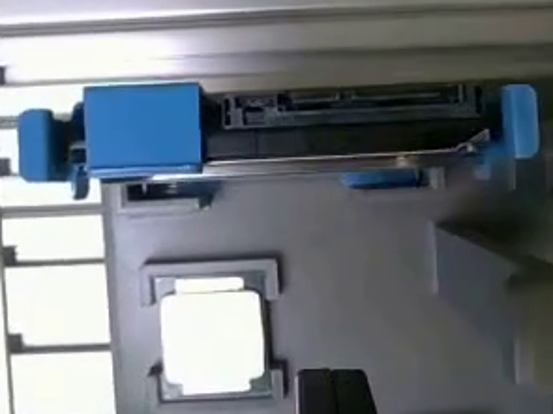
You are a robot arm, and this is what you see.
the hard drive seen at [310, 124] depth estimate (m): 0.17
the surface at [244, 186] camera range (m): 0.32
the surface at [525, 145] distance from lens (m): 0.16
the cpu seen at [212, 340] depth from viewpoint (m): 0.31
camera-to-surface at [77, 407] distance (m): 0.33
